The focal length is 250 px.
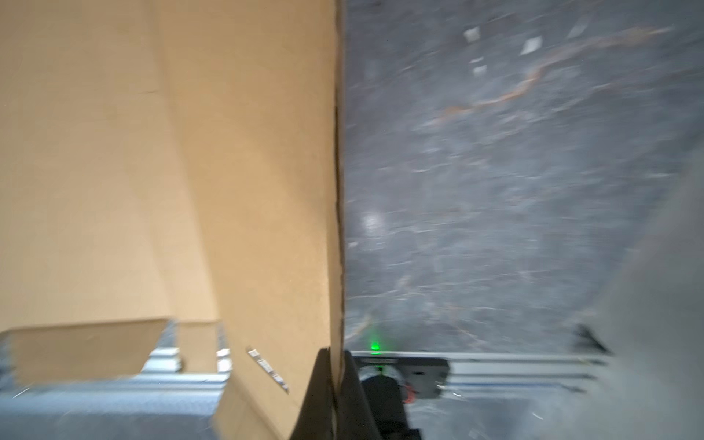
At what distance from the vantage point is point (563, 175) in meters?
0.229

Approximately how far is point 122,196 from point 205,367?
19.4 centimetres

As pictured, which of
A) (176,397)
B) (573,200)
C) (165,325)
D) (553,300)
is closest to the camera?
(573,200)

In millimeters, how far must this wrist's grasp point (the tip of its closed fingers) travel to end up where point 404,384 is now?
312

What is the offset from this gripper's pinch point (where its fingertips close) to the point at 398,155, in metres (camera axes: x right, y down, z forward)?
(0.055, -0.104, 0.122)

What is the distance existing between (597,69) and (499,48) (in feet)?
0.267

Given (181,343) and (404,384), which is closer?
(181,343)

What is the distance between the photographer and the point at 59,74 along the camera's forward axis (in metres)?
0.175

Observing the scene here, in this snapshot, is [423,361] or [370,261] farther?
[423,361]

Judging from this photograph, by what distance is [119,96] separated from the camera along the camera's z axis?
0.179m

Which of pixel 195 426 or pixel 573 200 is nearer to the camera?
pixel 573 200

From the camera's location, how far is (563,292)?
291 mm

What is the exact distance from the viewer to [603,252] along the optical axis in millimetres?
267

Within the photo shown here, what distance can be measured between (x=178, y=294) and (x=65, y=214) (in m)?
0.113

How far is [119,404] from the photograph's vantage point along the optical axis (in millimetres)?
360

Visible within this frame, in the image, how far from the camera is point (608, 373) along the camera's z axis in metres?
0.346

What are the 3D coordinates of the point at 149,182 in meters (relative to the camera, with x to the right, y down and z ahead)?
(-0.154, -0.029, 0.204)

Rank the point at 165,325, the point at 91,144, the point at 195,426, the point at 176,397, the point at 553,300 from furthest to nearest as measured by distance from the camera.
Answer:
the point at 195,426 → the point at 176,397 → the point at 553,300 → the point at 165,325 → the point at 91,144

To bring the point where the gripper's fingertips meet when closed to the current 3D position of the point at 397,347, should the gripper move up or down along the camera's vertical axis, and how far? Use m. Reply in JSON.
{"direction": "down", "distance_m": 0.106}

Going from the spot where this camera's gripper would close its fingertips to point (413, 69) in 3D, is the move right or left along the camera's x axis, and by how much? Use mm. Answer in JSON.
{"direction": "right", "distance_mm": 60}

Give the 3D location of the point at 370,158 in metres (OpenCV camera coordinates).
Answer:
(0.029, -0.051, 0.217)

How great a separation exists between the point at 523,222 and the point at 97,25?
37.8 centimetres

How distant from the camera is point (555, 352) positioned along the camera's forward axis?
0.337m

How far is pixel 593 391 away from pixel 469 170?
1.330 ft

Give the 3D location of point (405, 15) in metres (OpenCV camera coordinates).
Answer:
(0.049, -0.136, 0.175)

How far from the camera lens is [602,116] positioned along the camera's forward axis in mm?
207

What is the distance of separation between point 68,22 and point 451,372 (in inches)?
19.85
